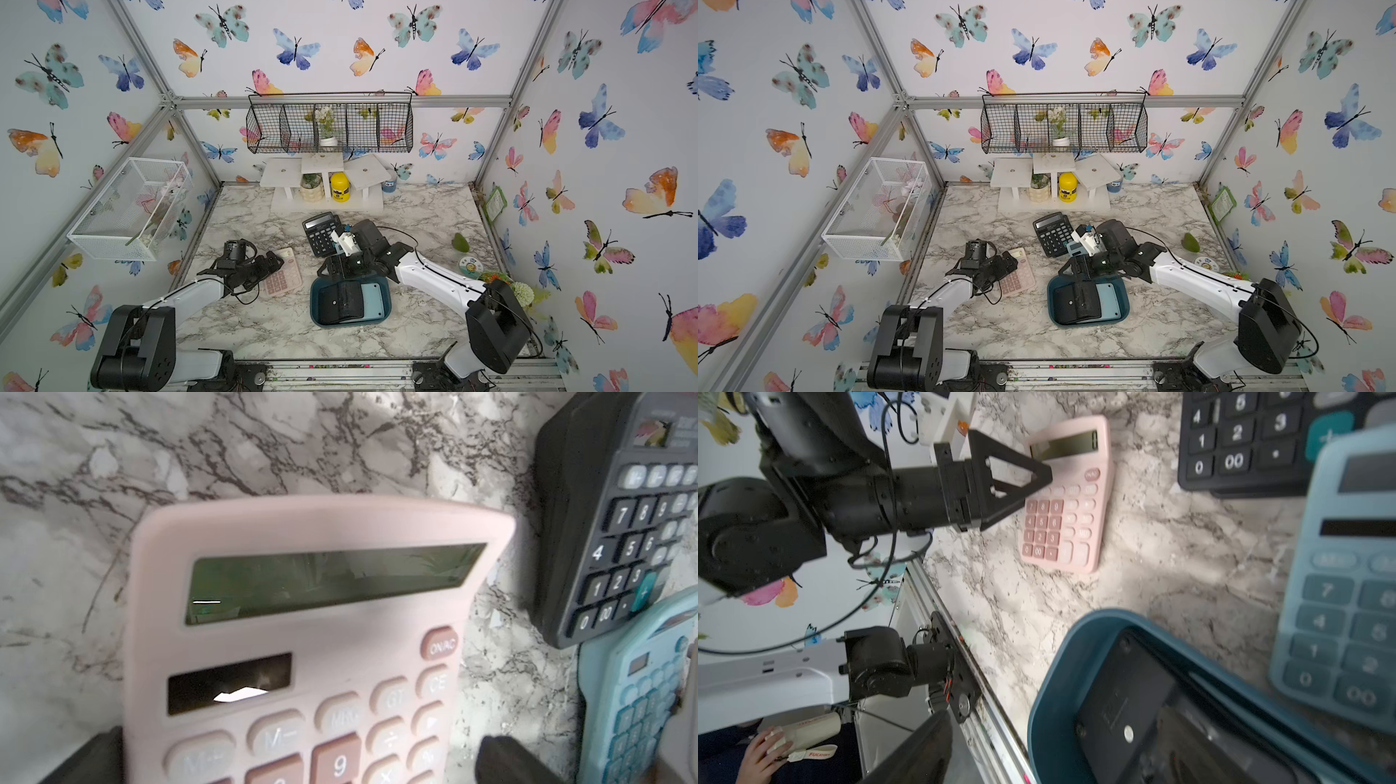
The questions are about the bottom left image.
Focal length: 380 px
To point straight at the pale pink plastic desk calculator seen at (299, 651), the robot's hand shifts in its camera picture up.
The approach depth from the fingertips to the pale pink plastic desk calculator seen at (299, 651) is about 0.012 m.
